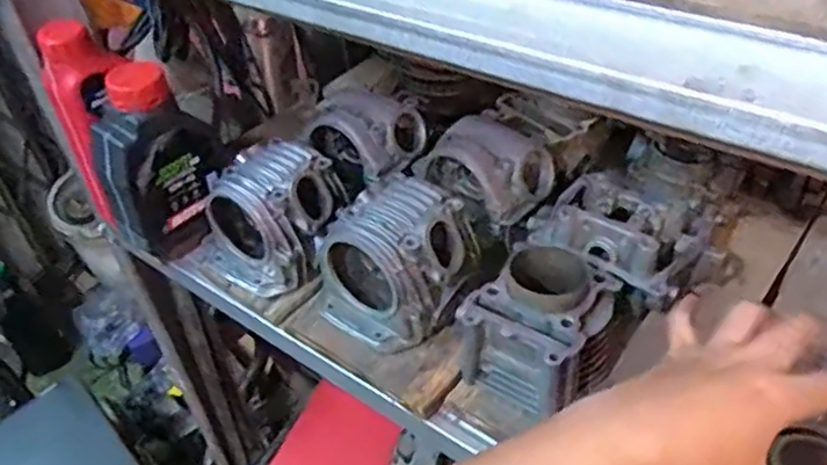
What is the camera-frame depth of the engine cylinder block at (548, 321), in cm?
59.3
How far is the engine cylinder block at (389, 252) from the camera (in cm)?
65.7
